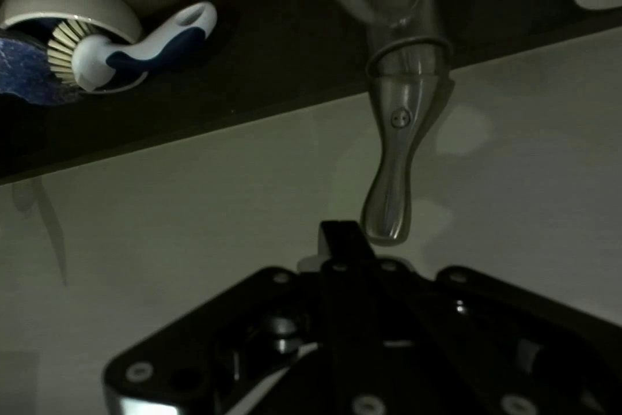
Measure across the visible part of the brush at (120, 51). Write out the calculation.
True size ≈ 14.1 cm
Edge pixels: (48, 61), (204, 40)
Apparent size = √((204 - 48)² + (61 - 40)²) = 157 px
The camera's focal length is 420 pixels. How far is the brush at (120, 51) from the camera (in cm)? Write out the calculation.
Depth = focal length · true size / apparent size = 420 · 14.1 / 157 = 37.7 cm
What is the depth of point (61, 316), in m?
0.485
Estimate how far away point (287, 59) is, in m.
0.387
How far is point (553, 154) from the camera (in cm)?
30.1
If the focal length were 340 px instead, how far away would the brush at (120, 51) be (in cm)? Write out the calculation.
Depth = focal length · true size / apparent size = 340 · 14.1 / 157 = 30.5 cm
